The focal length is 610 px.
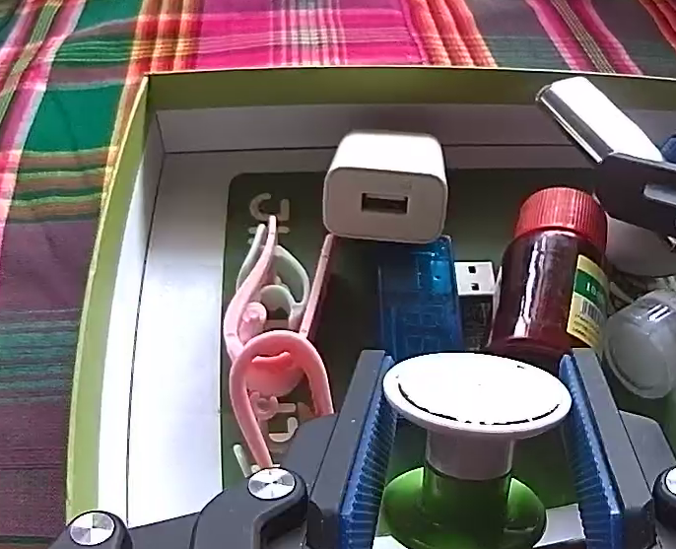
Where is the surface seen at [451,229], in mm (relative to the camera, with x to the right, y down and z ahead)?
(36, -14, 191)

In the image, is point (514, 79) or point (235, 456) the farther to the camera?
point (514, 79)

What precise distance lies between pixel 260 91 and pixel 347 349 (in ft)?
0.284

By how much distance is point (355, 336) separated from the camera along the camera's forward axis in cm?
17.0

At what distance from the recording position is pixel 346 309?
0.175m

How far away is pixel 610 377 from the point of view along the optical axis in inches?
6.35

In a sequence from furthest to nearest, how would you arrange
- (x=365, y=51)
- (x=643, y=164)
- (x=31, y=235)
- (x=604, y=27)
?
1. (x=604, y=27)
2. (x=365, y=51)
3. (x=31, y=235)
4. (x=643, y=164)

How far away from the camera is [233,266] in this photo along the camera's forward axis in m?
0.182

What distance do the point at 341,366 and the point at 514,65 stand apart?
6.45 inches

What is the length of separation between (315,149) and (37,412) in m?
0.125

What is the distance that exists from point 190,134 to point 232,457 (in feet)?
0.359

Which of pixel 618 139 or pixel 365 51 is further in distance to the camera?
pixel 365 51

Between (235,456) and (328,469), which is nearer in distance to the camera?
(328,469)

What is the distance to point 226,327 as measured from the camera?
0.152 meters

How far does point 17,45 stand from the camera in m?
0.253

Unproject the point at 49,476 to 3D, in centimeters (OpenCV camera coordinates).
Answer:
(-8.0, 5.5, 14.5)

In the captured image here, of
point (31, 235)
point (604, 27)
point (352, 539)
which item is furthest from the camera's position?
point (604, 27)

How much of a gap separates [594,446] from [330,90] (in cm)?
14.2

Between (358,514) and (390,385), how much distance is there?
0.029m

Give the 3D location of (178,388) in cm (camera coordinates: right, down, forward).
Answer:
(-4.4, 3.1, 16.0)

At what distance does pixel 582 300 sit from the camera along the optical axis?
14.0 cm

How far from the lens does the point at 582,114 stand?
166 mm

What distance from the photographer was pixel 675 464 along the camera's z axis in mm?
77
